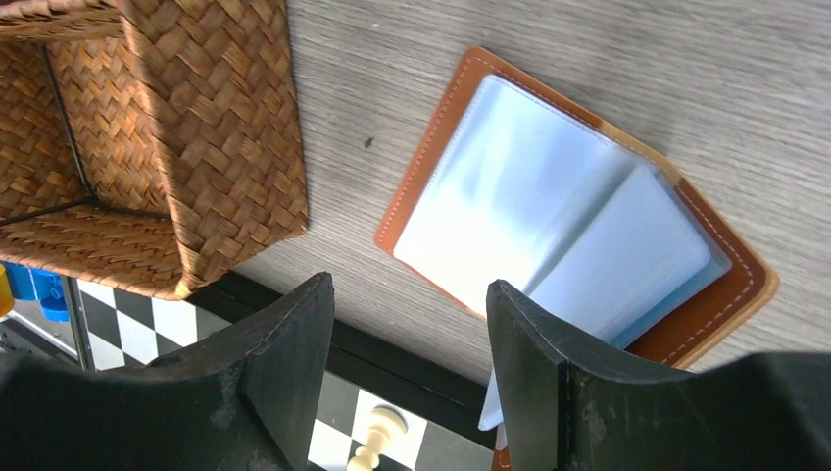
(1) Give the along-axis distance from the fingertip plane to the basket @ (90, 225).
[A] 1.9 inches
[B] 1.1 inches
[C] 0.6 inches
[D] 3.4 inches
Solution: D
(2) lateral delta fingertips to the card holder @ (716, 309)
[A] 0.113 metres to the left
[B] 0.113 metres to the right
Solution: B
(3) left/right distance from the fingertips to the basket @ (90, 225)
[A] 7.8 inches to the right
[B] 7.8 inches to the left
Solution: B
